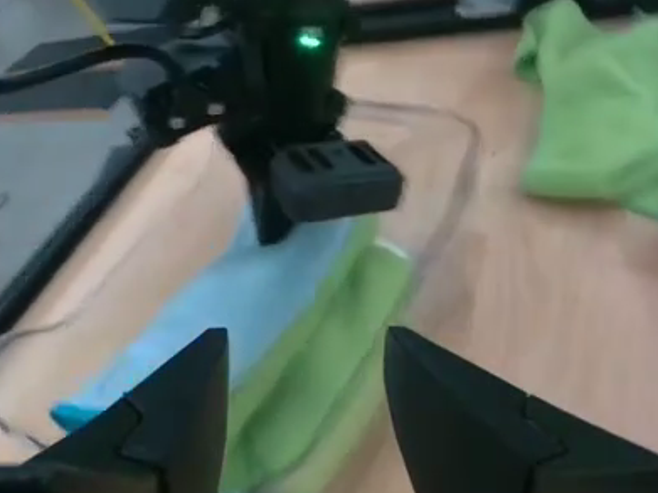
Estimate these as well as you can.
The vector from the surface at (185,216) to the surface at (456,12) has a length of 34.7 cm.
From the lens, the surface at (497,145) is about 44.4 cm away.
In this photo, of the surface at (137,463) and the surface at (626,14), the more distant one is the surface at (626,14).
A string stretched from the surface at (403,369) to the surface at (137,463) would measure 5.2 cm.
The surface at (403,369) is at a depth of 9.6 cm.
The surface at (456,12) is at a depth of 57.9 cm.
